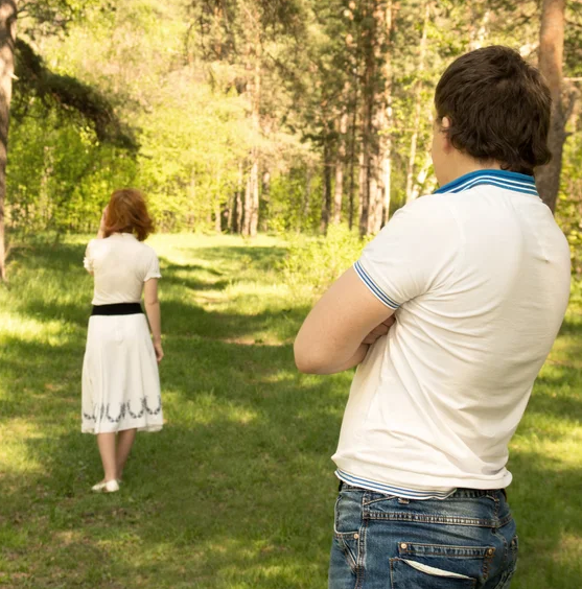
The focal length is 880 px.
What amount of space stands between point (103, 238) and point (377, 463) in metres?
5.17

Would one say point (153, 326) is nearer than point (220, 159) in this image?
Yes

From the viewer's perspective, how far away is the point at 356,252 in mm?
18701

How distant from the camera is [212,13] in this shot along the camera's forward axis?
45.3 ft

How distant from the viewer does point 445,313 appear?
6.24 ft

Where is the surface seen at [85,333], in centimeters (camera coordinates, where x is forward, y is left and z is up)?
(1267, 297, -57)

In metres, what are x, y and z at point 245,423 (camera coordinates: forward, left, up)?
(8.61, 0.45, -1.27)

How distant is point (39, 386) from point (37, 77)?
10.1m

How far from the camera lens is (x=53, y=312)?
1369 cm

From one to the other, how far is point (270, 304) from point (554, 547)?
36.7 feet

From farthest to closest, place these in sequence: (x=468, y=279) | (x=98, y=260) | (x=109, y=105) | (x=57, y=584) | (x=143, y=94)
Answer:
(x=143, y=94) > (x=109, y=105) > (x=98, y=260) > (x=57, y=584) > (x=468, y=279)

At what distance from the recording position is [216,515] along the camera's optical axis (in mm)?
6243

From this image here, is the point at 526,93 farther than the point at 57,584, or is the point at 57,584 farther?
the point at 57,584

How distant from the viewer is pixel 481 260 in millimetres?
1880

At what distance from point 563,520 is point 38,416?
499 cm

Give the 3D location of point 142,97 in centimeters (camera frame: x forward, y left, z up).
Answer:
(4285, 723, 960)

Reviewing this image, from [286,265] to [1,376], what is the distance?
11.4m

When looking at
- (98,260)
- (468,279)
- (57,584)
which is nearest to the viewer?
(468,279)

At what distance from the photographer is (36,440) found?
768cm

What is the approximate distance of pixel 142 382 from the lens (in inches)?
268

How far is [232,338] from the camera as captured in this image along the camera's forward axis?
529 inches

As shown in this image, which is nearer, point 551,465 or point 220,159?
point 551,465

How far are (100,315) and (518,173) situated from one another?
511cm
